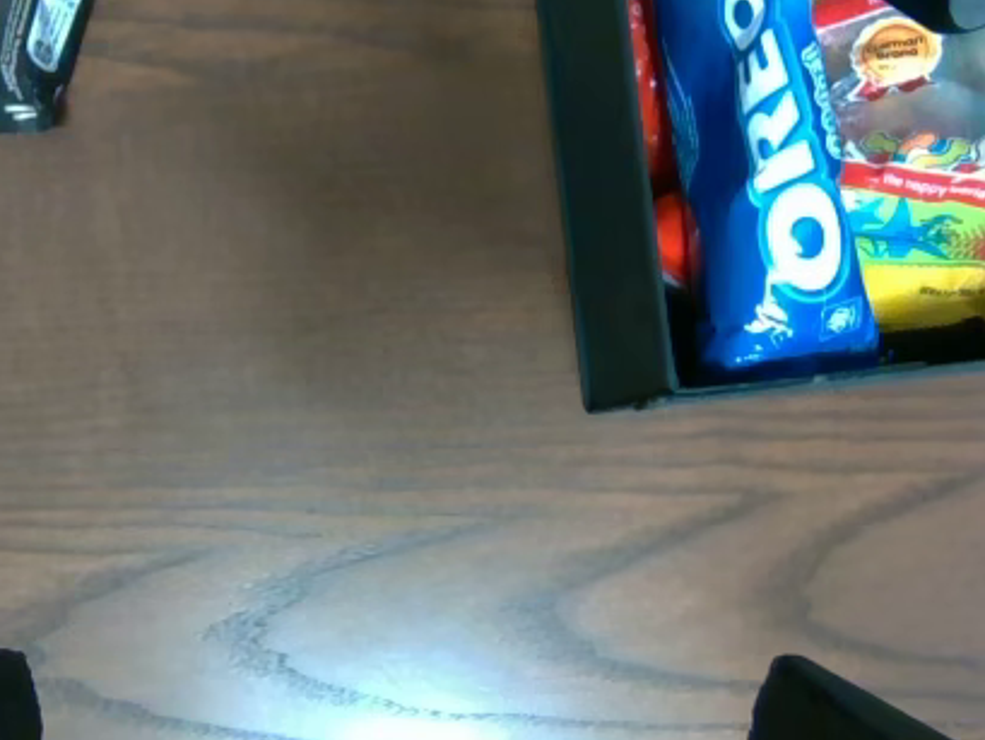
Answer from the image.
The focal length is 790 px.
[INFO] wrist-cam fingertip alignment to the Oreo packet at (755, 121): 4.0 inches right, 2.1 inches up
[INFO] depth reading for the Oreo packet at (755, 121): 8.4 inches
